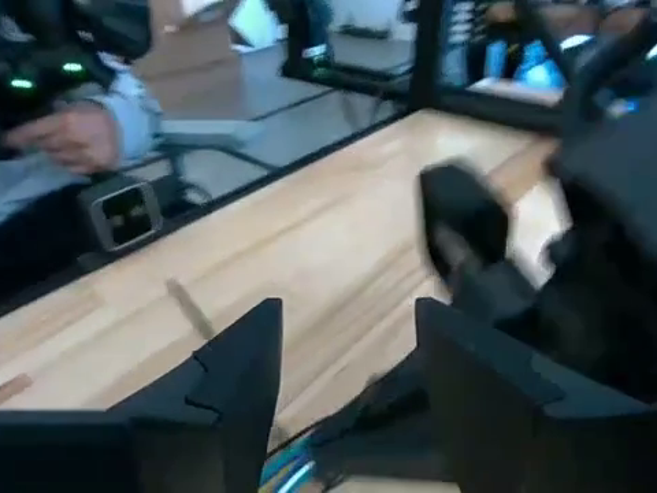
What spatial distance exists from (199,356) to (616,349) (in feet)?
0.393

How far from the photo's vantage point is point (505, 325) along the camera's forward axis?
14.7 centimetres

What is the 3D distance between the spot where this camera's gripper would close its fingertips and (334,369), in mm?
157

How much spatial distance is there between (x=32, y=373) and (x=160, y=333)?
2.93 inches

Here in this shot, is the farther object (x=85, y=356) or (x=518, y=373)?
(x=85, y=356)

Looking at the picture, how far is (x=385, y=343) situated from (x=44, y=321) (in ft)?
0.737

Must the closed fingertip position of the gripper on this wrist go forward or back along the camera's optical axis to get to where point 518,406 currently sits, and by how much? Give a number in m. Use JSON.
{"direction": "back", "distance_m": 0.045}

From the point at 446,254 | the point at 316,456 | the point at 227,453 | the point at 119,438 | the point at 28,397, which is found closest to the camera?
the point at 119,438

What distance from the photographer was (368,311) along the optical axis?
295mm

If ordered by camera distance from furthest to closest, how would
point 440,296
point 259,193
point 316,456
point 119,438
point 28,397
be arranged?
point 259,193 > point 440,296 > point 28,397 > point 316,456 > point 119,438

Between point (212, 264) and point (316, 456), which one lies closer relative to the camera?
point (316, 456)

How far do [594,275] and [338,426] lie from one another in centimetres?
9.7

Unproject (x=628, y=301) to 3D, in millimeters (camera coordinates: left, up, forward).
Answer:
(-87, -16, 129)

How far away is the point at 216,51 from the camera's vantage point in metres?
2.965

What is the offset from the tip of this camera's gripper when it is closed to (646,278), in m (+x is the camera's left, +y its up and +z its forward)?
(-0.075, 0.010, 0.008)

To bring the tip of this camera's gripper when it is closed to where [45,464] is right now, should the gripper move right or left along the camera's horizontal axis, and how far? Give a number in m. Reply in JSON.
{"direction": "left", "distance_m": 0.032}

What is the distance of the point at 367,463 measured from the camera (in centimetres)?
15.1

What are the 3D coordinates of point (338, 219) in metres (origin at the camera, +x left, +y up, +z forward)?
(-0.009, 0.023, 0.386)

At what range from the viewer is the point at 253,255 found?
345 mm

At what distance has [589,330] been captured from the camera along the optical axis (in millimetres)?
132

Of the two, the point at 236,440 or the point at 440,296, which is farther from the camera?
the point at 440,296

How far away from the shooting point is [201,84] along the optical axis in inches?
116.23

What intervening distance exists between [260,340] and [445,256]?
137mm

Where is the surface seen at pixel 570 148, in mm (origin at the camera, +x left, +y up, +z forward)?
(-65, 26, 119)

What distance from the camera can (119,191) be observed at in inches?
12.81

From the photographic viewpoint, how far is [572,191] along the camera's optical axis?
0.390 ft

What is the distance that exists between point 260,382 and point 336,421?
0.285 feet
